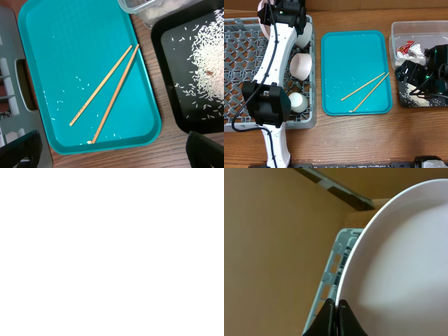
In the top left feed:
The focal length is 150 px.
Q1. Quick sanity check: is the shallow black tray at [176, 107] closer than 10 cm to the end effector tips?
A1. no

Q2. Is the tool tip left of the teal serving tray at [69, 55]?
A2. no

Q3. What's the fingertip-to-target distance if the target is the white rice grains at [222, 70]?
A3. 23.1 cm

